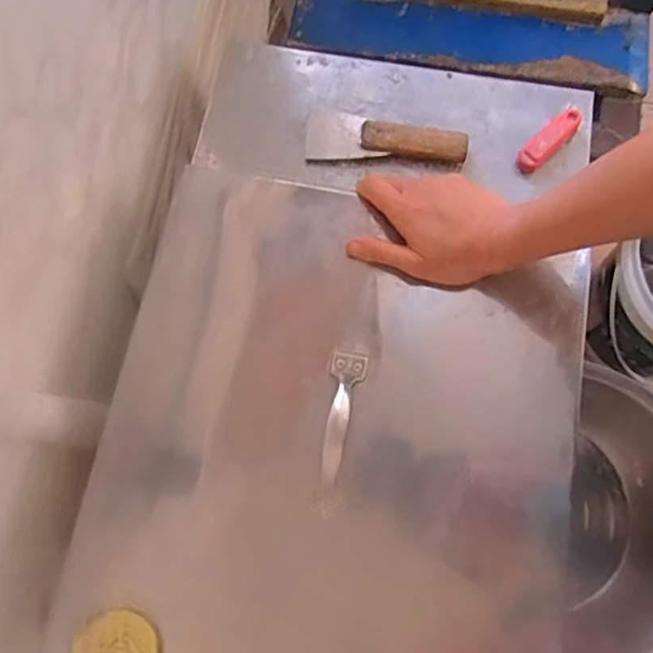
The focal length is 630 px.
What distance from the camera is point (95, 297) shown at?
51.7 centimetres

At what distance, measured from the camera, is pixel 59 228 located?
1.476 ft

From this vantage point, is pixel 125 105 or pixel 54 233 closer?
pixel 54 233

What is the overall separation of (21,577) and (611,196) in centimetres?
47.1

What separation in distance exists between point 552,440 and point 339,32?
66.1cm

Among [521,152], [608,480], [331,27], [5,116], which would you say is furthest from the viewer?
[608,480]

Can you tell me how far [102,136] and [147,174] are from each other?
9.1 cm

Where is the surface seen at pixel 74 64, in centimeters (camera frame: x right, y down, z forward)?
(-16.8, -17.7, 43.1)

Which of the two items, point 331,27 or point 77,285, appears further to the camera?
point 331,27

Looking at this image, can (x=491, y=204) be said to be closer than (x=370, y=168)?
Yes

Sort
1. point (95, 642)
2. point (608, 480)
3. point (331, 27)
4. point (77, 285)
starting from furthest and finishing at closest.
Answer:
point (608, 480)
point (331, 27)
point (77, 285)
point (95, 642)

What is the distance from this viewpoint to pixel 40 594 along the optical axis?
502mm

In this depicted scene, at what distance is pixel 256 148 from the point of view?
0.56 metres

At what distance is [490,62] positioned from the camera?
83.6cm

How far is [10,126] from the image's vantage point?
0.38 meters

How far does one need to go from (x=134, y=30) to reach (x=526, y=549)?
83.9 centimetres

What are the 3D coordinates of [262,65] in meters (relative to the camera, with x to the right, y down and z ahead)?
(-0.058, -0.242, 0.581)

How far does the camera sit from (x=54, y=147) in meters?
0.43

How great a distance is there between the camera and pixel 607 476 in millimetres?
1059

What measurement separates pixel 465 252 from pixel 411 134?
0.15 m

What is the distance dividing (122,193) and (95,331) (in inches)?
4.53

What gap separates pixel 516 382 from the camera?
938mm

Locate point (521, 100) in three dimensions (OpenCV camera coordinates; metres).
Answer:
(0.182, -0.210, 0.568)
